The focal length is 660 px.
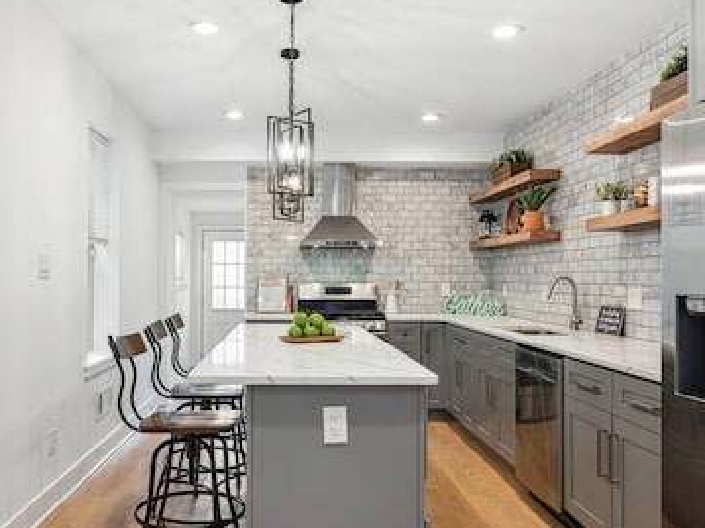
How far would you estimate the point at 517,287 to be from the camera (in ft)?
19.2

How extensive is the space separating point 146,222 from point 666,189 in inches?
179

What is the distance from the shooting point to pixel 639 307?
152 inches

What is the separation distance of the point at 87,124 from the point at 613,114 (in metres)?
3.31

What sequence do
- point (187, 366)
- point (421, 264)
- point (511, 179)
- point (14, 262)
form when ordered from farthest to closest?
point (187, 366) → point (421, 264) → point (511, 179) → point (14, 262)

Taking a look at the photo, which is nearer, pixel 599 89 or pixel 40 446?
pixel 40 446

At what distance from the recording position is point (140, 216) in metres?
5.54

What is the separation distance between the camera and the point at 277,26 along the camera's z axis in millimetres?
3612

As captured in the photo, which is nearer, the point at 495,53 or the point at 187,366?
the point at 495,53

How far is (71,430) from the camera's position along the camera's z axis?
376cm

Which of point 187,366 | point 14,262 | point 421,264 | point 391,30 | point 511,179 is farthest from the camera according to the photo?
point 187,366

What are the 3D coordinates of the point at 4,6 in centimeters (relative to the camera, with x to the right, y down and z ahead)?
(-155, -114, 285)

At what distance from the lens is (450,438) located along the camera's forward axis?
5.23 m

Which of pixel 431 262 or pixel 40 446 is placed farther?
pixel 431 262

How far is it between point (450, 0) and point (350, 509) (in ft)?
8.10

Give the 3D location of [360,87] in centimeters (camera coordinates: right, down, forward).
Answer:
(5, -129, 484)

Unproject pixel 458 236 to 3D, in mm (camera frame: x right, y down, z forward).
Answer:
(1041, -273, 6638)

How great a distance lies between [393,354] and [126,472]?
2203 millimetres

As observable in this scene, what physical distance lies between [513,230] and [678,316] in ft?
11.9

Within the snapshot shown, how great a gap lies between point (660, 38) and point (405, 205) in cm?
321

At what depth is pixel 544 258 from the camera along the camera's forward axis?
5272mm

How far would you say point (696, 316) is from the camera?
2.13 metres

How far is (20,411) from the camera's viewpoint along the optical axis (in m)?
3.02
